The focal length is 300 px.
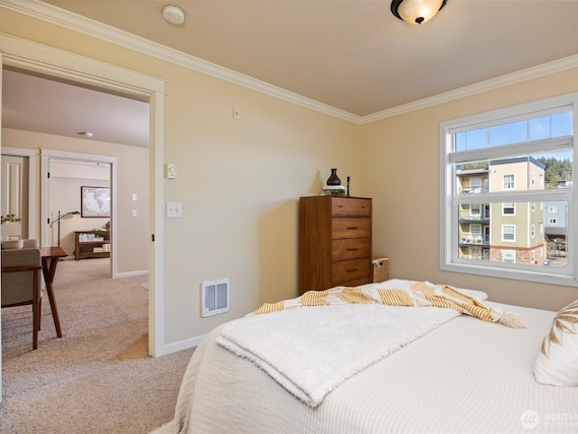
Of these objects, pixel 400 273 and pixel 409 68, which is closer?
pixel 409 68

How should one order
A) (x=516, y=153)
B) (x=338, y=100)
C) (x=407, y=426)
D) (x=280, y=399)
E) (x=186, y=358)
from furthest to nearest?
(x=338, y=100) → (x=516, y=153) → (x=186, y=358) → (x=280, y=399) → (x=407, y=426)

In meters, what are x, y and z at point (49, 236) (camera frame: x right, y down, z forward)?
(-3.96, 0.32, 5.02)

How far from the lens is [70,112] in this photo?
3.81 meters

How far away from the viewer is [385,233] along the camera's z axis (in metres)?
3.67

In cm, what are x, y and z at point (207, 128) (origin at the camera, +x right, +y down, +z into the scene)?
(-70, -76, 263)

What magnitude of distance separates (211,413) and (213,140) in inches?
83.5

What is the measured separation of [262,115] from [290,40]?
88 centimetres

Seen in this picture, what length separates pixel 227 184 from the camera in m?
2.75

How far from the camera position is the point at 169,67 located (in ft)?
7.91

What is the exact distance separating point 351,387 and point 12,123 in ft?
18.4

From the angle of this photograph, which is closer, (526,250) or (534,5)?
(534,5)

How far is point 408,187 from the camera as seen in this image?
3461mm

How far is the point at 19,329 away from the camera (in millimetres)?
2912

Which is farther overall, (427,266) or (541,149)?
(427,266)

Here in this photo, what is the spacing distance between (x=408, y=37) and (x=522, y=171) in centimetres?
168

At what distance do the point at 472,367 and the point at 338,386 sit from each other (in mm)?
442

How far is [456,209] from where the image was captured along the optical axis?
10.5 feet

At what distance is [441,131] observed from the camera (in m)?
3.19

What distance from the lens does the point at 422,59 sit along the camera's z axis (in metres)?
2.47

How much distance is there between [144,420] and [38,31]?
2380 mm

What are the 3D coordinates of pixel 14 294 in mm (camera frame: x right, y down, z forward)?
(-2202, 620, 2440)

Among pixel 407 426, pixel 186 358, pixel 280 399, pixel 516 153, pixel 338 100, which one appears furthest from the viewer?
pixel 338 100
